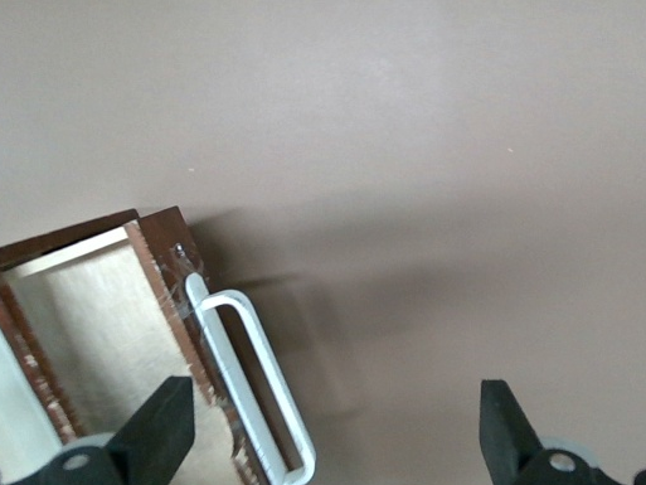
Camera view: the handle left or right of the gripper?
Left.
How far forward of the tool tip is the handle, along the tool axis, in millimetres? No need to be exact.
~199 mm.
